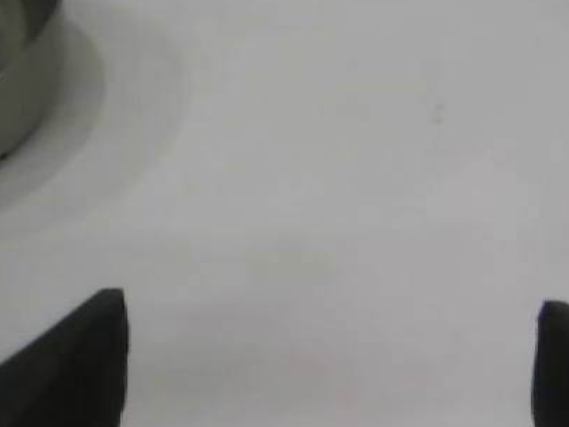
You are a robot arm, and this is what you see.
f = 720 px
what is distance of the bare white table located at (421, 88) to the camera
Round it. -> Approximately 0.47 m.
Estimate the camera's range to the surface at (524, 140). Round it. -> Approximately 0.43 m.
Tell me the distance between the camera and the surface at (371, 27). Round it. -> Approximately 0.51 m.
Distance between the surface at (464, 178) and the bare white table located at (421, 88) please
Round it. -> Approximately 0.08 m.
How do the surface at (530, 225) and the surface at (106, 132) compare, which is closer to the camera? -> The surface at (530, 225).
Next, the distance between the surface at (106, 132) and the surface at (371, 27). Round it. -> Approximately 0.20 m.
